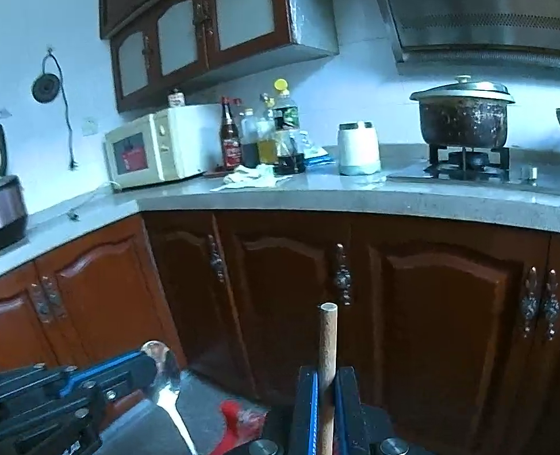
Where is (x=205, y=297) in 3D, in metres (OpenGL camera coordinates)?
(-0.241, -0.219, -1.108)

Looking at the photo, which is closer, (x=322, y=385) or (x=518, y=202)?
(x=322, y=385)

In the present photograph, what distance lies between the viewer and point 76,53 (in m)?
1.379

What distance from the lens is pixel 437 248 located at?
62.0 centimetres

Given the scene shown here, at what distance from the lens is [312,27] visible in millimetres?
1037

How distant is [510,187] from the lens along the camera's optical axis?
1.829ft

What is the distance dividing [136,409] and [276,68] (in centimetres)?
146.6

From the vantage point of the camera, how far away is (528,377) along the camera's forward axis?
1.802ft

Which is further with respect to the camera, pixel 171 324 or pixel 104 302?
pixel 171 324

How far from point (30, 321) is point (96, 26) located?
1.426 m

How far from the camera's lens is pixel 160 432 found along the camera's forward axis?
1118mm

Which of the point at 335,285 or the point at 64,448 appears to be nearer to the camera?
the point at 64,448

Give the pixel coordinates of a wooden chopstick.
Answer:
(328, 398)

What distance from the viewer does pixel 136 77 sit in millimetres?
1458

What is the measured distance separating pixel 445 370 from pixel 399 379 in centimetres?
12.6

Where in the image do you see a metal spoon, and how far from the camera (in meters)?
[165,375], 0.196 meters

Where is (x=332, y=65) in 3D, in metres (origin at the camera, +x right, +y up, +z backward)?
(0.177, 0.609, -1.216)

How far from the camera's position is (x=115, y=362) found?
0.580ft

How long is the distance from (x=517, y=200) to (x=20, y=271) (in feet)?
4.029
